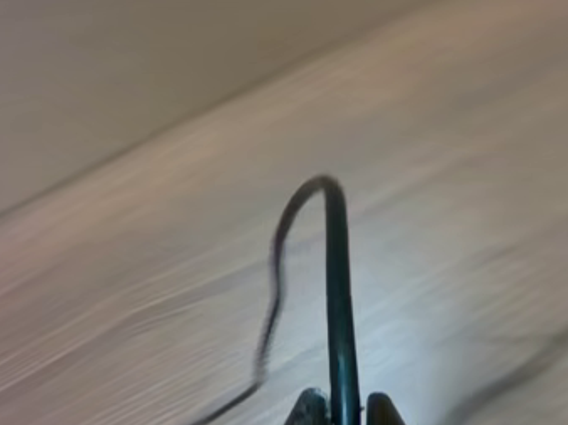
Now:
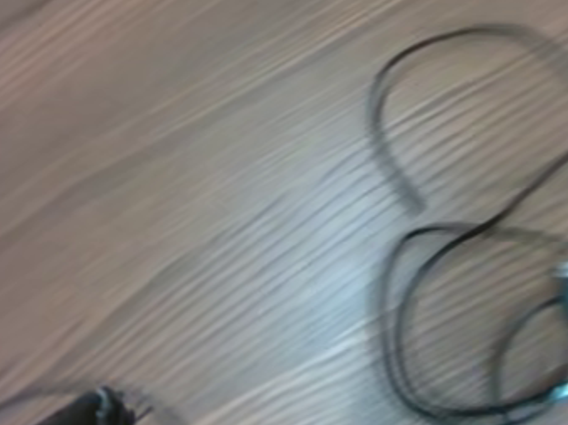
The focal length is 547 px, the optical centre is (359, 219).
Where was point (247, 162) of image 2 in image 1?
[293, 307]
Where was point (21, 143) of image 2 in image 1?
[87, 275]
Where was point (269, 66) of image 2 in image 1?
[320, 220]
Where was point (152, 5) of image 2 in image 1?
[220, 161]
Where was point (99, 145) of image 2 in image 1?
[159, 282]
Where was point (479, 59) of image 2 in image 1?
[511, 226]
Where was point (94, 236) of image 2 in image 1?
[143, 368]
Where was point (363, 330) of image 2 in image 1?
out of view
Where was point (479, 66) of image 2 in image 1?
[511, 232]
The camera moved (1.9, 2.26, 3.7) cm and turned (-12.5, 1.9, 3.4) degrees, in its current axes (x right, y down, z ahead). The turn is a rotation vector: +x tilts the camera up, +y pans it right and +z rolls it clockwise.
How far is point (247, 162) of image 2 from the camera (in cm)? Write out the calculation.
Match in image 1: (293, 307)
Lens distortion: small
Corrected for the turn = (293, 307) rotated by (12.5, -1.9, -3.4) degrees = (277, 191)
Shift in x = 277 - 247 = 30 px
Pixels from centre = 277 - 359 = -82 px
Depth = (focal length * move right - pixels from centre * move ahead) / shift = (547 * 1.9 - (-82) * 3.7) / 30 = (1039.3 - (-303.4)) / 30 = 1342.7 / 30 = 44.8 cm
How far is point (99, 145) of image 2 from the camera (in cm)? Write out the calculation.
Match in image 1: (159, 282)
Lens distortion: small
Corrected for the turn = (159, 282) rotated by (12.5, -1.9, -3.4) degrees = (139, 175)
Shift in x = 139 - 99 = 40 px
Pixels from centre = 139 - 359 = -220 px
Depth = (focal length * move right - pixels from centre * move ahead) / shift = (547 * 1.9 - (-220) * 3.7) / 40 = (1039.3 - (-814)) / 40 = 1853.3 / 40 = 46.3 cm
